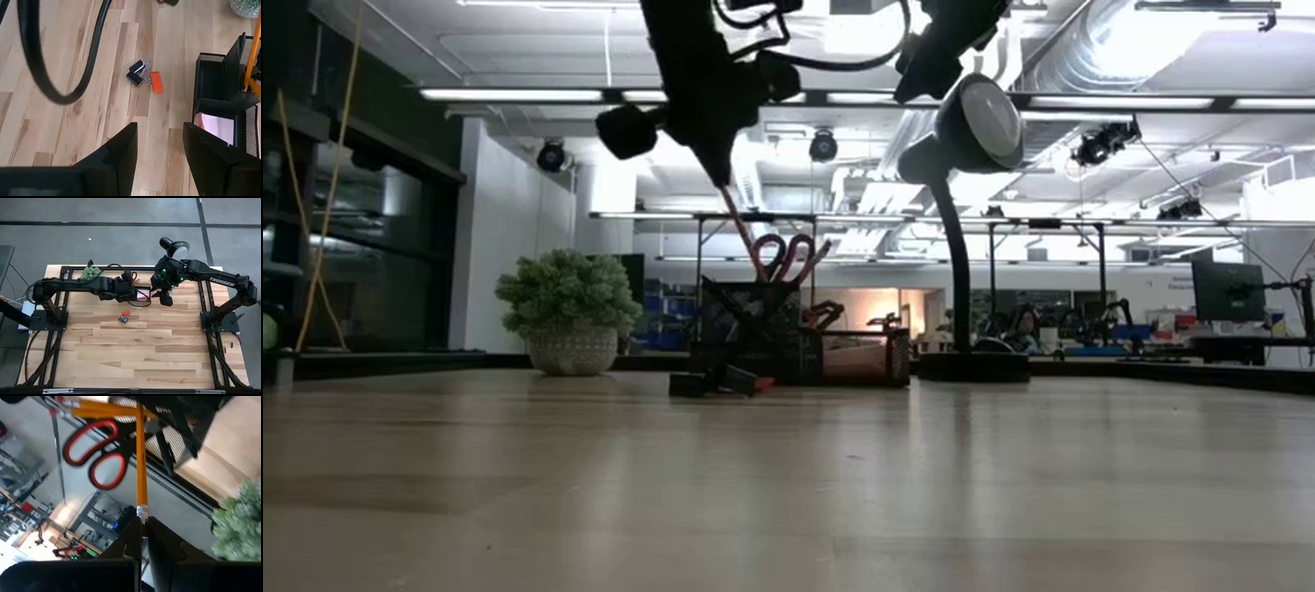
Which is nearest the camera out of the spot at pixel (221, 127) and the spot at pixel (10, 118)?
The spot at pixel (221, 127) sits closer.
Of the two, the spot at pixel (107, 65) and the spot at pixel (151, 127), which one is farther back?
The spot at pixel (107, 65).
Give the depth of the dark binder clip at (136, 73) relative to the camera.
385 millimetres from the camera.
Is the spot at pixel (68, 118) in front of the spot at pixel (178, 175), as seen from the camera? Write 1 for yes and 0 for no.
0
If I'm looking through this camera, how far away is the spot at pixel (151, 27)?
I'd say 433 millimetres.
Could you tell me how far apart the dark binder clip at (136, 73) and the spot at pixel (221, 127) really are?
204 millimetres
